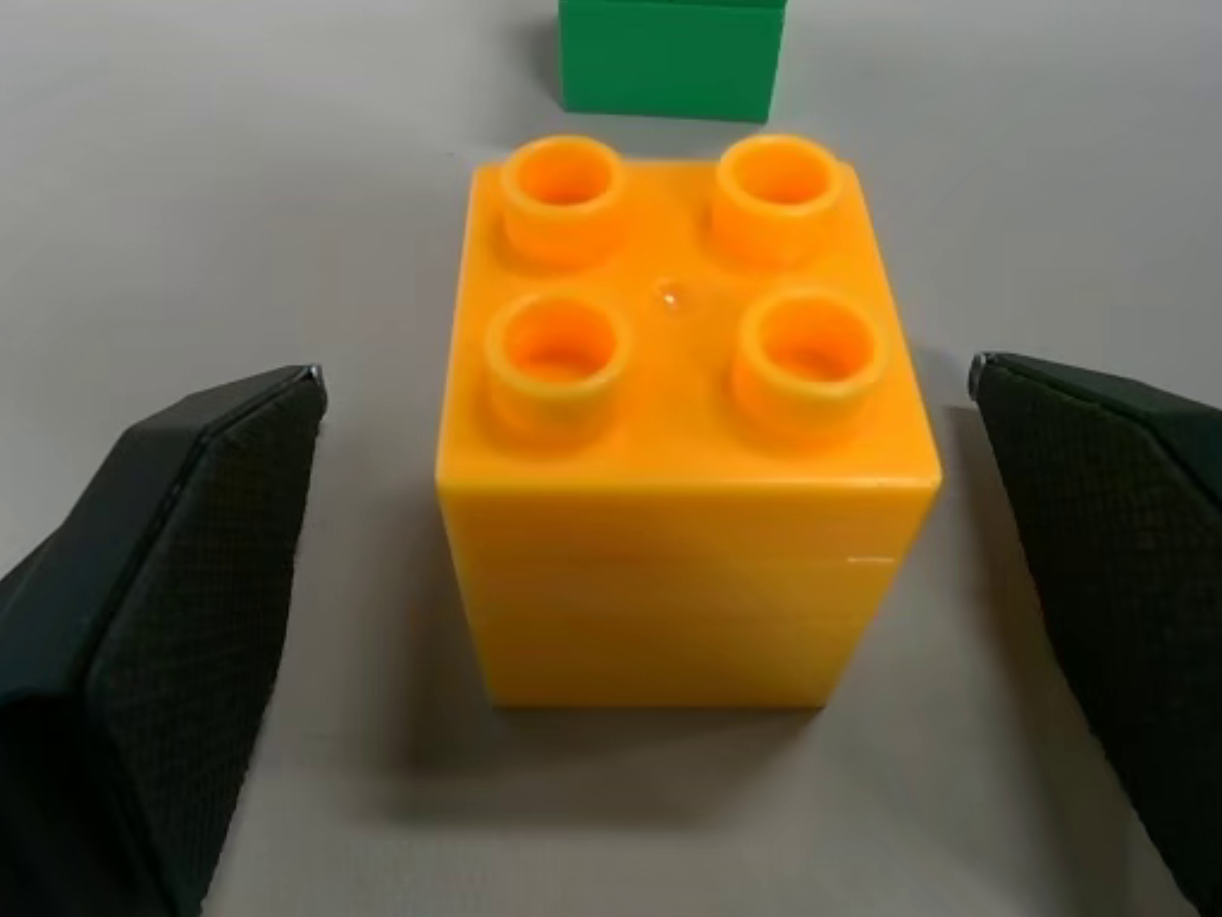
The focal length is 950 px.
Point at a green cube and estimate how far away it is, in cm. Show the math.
Pixel: (659, 58)
Edges: (562, 55), (777, 65)
Span in pixels = √((777 − 562)² + (65 − 55)²) = 215 px
Real span ≈ 3.0 cm
Depth = focal length × real span ÷ span in pixels = 950 × 3.0 ÷ 215 = 13.3 cm
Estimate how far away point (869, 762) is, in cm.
8.0
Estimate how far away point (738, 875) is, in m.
0.075
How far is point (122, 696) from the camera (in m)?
0.057
